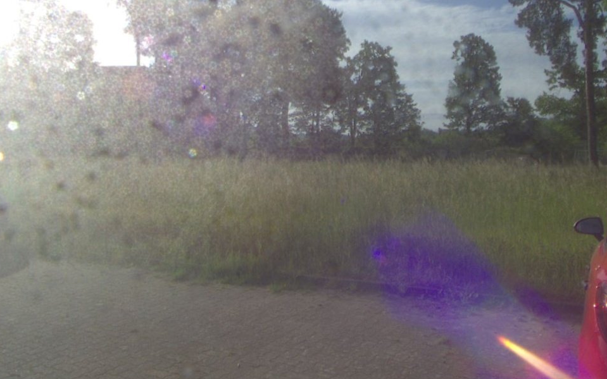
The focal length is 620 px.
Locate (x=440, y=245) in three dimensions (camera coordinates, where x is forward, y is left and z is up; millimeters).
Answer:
(7396, -1600, -622)

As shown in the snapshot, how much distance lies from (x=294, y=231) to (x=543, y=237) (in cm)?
309

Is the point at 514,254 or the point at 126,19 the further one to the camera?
the point at 126,19

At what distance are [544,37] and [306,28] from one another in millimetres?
20121

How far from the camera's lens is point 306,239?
8276 millimetres

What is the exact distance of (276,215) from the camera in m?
8.61

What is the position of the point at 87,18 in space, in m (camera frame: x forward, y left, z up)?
(71.39, 25.59, 19.44)

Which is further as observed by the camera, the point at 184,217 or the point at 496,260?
the point at 184,217

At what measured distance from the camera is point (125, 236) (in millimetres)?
9724

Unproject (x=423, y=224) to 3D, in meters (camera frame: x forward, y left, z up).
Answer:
(9.59, -1.81, -0.51)

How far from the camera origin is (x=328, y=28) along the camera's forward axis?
48727 millimetres

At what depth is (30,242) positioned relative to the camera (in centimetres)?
971

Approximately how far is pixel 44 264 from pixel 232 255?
284cm

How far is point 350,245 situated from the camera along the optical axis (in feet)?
25.9

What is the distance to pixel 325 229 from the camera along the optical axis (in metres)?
8.38

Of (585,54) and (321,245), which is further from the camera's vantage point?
(585,54)

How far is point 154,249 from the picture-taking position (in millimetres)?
8882

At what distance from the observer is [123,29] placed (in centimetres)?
5096

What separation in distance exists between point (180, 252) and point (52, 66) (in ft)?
225

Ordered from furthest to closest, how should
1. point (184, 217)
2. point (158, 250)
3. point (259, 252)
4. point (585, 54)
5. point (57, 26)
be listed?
point (57, 26) → point (585, 54) → point (184, 217) → point (158, 250) → point (259, 252)

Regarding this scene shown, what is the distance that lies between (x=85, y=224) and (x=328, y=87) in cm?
4170

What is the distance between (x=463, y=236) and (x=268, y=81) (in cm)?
5796

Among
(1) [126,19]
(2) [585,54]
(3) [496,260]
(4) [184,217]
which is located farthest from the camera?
(1) [126,19]
